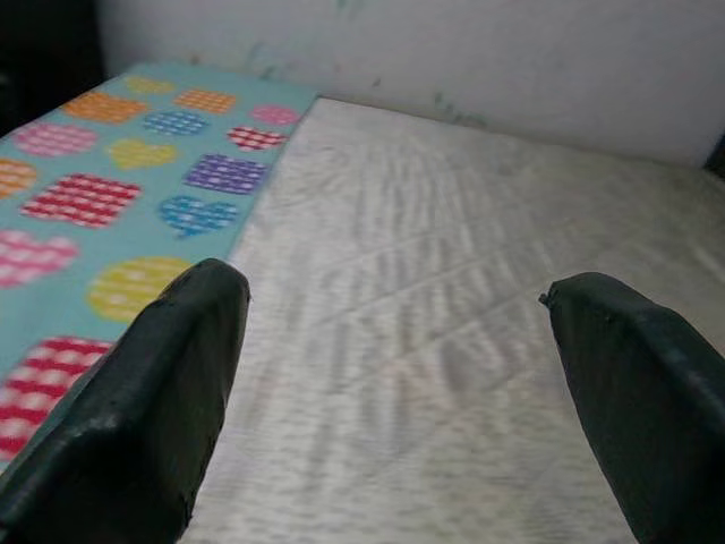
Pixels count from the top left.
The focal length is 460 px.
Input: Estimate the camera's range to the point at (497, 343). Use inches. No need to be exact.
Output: 24 inches
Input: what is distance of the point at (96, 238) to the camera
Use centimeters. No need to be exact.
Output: 66 centimeters
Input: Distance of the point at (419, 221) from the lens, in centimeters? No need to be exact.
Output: 85 centimeters
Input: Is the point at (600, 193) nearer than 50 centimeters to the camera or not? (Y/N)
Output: N
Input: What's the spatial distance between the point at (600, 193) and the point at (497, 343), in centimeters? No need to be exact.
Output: 71 centimeters
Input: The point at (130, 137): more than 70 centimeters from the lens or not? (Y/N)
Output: Y
